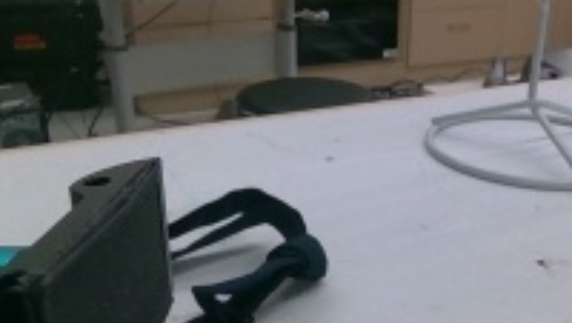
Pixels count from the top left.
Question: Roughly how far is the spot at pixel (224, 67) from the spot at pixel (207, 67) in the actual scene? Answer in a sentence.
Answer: In the real scene, the spot at pixel (224, 67) and the spot at pixel (207, 67) are separated by 0.06 metres, point to point.

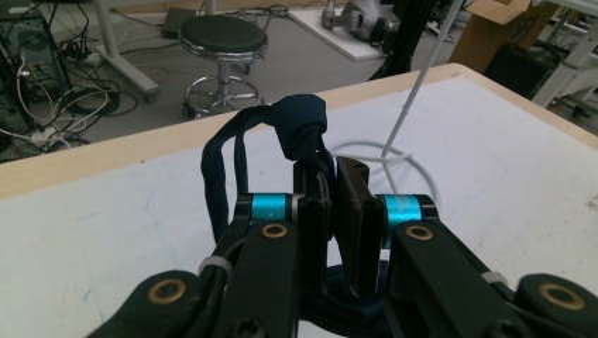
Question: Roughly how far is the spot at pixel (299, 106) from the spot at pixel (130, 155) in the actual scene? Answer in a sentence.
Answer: In the real scene, the spot at pixel (299, 106) and the spot at pixel (130, 155) are separated by 0.29 metres, point to point.

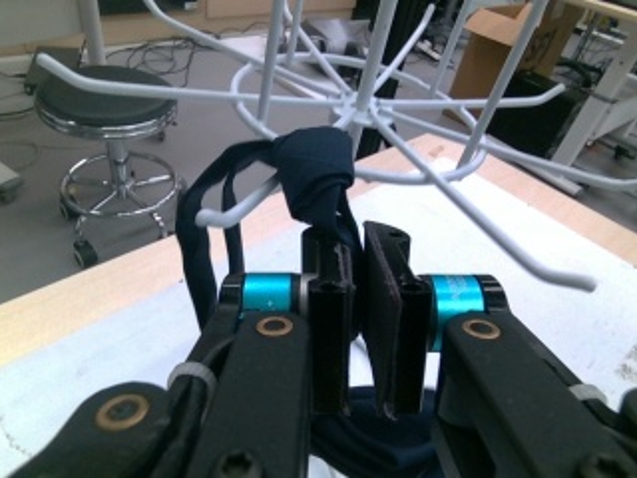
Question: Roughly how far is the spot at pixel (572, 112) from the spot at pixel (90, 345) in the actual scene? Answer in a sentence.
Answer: In the real scene, the spot at pixel (572, 112) and the spot at pixel (90, 345) are separated by 2.14 metres, point to point.

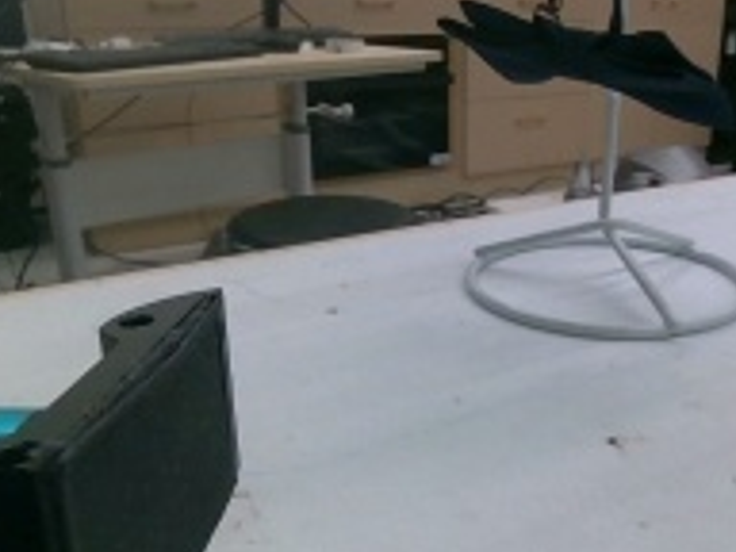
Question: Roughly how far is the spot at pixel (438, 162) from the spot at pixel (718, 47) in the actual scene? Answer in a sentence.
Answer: In the real scene, the spot at pixel (438, 162) and the spot at pixel (718, 47) are separated by 1.51 metres, point to point.

